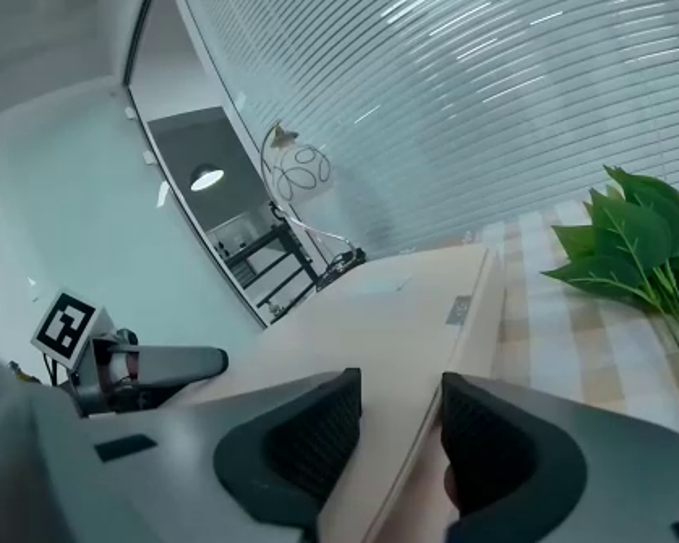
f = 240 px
lens-to-spot at (248, 323) distance:
1656 mm.
camera range to the spot at (423, 406):
102 mm.
d(the spot at (436, 192), the spot at (486, 162)):
130 mm.
closest to lens, the spot at (200, 240) or the spot at (486, 162):
The spot at (486, 162).
the spot at (572, 328) depth:
159 mm.
the spot at (281, 80) depth estimate:
562 mm.
the spot at (436, 192) depth value:
502 mm.
estimated 3D distance, the spot at (248, 323) to the spot at (200, 240):
614 mm.
